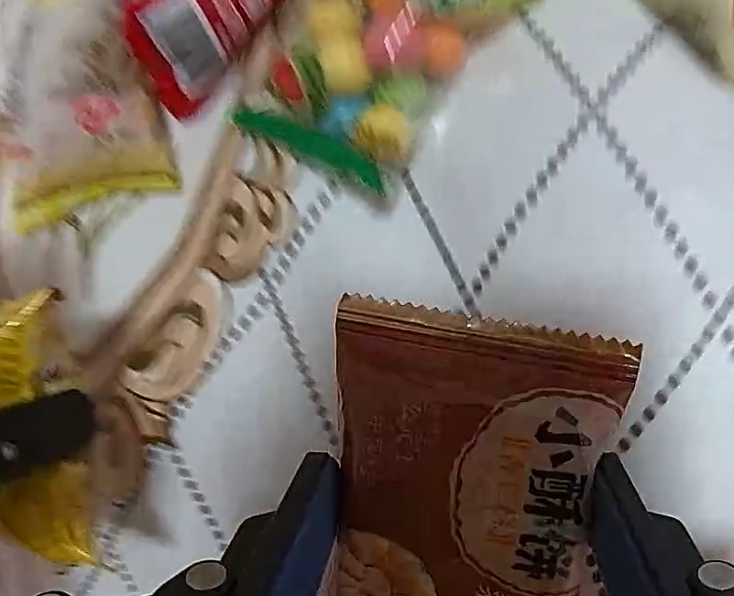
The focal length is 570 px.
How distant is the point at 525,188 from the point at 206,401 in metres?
0.115

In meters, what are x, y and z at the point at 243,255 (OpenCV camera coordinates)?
(-0.039, -0.013, 0.175)

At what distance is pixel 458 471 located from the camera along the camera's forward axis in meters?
0.096

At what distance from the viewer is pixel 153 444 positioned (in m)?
0.179

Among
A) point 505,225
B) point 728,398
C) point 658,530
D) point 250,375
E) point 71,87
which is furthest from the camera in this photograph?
point 71,87

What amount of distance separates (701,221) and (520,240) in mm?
45

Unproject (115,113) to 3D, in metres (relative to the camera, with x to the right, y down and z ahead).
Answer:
(-0.105, -0.075, 0.208)

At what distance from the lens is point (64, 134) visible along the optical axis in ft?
0.716

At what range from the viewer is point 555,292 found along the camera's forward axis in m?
0.129

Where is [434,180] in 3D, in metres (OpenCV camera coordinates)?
(0.017, -0.031, 0.147)

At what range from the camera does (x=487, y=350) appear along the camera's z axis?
0.308ft

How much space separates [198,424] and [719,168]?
0.168 m

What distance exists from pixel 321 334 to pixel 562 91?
0.305ft

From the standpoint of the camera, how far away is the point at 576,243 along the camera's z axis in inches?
5.06

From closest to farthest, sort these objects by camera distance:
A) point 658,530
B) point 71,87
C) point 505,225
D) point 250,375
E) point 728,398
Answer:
point 658,530
point 728,398
point 505,225
point 250,375
point 71,87

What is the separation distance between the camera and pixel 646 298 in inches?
4.74

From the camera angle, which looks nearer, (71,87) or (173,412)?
(173,412)

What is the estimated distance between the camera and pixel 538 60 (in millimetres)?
139

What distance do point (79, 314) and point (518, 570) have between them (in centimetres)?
18.0

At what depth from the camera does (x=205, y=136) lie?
18.9cm

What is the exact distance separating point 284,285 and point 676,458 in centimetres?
11.6

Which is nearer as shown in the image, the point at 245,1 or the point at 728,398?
the point at 728,398

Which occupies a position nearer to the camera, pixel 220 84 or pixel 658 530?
pixel 658 530
